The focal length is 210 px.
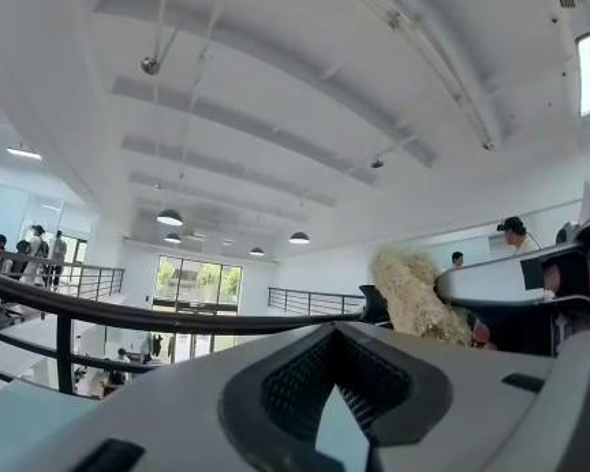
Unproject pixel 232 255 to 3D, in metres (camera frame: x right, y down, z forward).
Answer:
(-2.251, 0.737, 7.248)

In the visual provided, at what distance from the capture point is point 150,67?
4.044 ft

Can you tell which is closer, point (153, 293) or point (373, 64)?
point (373, 64)

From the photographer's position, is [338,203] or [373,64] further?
[338,203]

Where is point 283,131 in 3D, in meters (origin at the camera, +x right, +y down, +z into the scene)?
(-0.198, -1.899, 3.445)

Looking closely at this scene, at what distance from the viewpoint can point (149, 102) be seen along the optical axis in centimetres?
238.5

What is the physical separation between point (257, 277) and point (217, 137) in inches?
214.03

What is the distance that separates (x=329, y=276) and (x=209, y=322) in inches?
213.58

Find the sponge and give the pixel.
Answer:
[415, 299]

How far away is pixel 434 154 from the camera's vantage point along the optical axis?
3554 mm

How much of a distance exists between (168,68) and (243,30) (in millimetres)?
1258

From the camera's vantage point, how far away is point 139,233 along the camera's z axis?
588.4cm

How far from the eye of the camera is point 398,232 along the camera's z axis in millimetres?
4297

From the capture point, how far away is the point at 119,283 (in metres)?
5.43

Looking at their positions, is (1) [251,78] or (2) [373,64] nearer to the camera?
(2) [373,64]

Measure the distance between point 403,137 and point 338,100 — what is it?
153.1 centimetres

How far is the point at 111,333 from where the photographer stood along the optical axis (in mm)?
5166

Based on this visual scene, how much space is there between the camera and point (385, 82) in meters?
2.21
